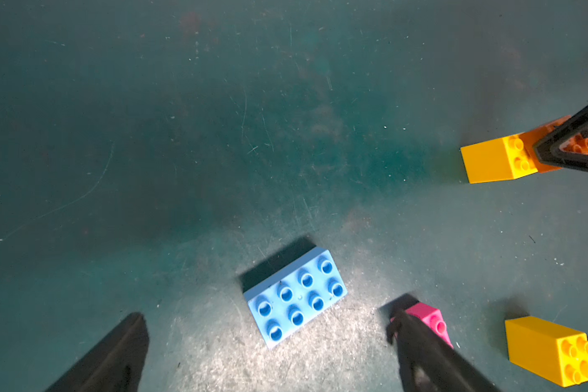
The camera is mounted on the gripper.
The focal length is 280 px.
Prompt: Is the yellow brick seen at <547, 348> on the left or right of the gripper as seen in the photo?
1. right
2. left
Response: 1

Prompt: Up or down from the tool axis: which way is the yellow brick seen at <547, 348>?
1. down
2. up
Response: 1

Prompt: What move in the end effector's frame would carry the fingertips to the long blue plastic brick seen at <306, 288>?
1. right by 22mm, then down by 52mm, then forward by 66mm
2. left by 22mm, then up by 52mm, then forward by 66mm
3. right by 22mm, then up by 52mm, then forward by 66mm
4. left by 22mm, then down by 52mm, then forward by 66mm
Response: 1

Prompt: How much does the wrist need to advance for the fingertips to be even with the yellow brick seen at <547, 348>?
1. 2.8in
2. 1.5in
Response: 1

